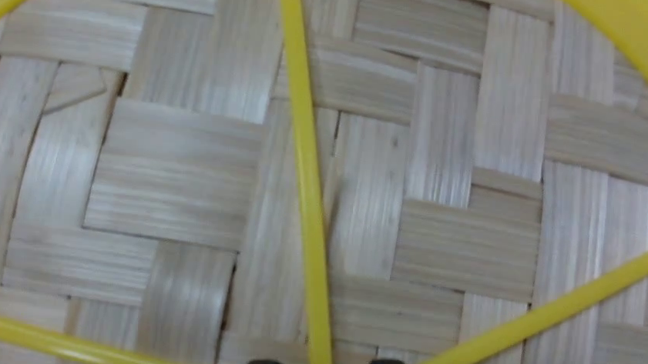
depth at the spot at pixel <27, 248>: 0.13 m
the spot at pixel <552, 208> to the spot at pixel <525, 337> straight line: 0.03 m
the spot at pixel <346, 179> distance to camera: 0.14 m
the spot at pixel <552, 208> depth: 0.15 m
